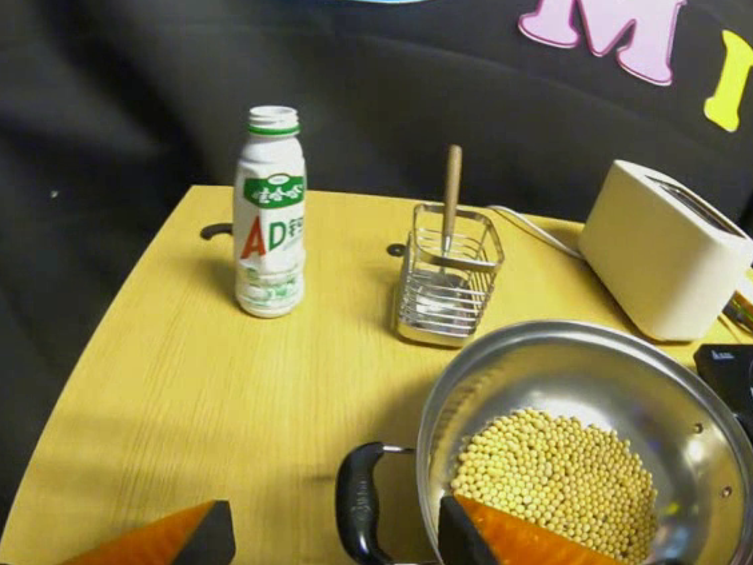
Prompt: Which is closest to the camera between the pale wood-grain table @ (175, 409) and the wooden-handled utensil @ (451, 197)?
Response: pale wood-grain table

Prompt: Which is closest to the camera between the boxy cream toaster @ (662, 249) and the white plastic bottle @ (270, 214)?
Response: white plastic bottle

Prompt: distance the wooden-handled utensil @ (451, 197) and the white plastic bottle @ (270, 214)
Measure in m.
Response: 0.177

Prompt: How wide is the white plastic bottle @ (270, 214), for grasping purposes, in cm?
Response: 5.6

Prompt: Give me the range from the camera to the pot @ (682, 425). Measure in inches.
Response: 9.7

